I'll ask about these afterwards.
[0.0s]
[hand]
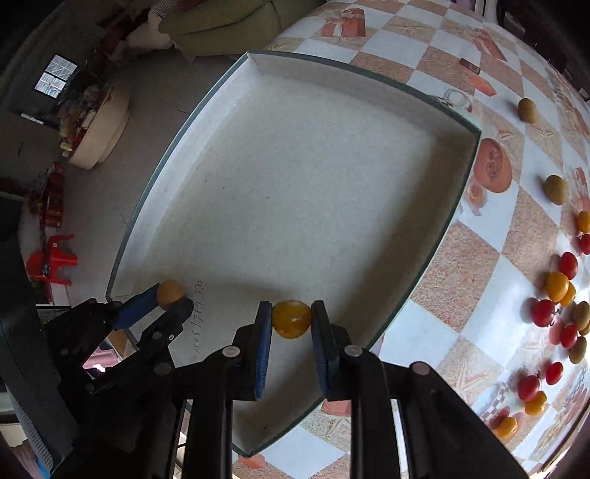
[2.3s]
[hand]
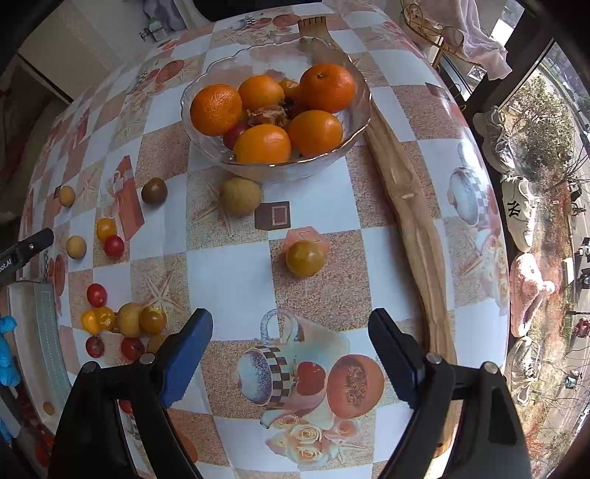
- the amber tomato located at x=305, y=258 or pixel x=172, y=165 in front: amber tomato located at x=305, y=258
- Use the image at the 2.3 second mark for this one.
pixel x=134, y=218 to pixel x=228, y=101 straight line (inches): 5.1
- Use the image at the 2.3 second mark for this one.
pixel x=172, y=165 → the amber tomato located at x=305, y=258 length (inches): 5.6
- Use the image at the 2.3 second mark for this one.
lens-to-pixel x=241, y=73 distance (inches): 5.4
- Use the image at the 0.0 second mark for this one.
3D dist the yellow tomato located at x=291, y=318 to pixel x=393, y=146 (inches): 5.4
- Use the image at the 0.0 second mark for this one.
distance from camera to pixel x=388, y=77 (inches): 4.5
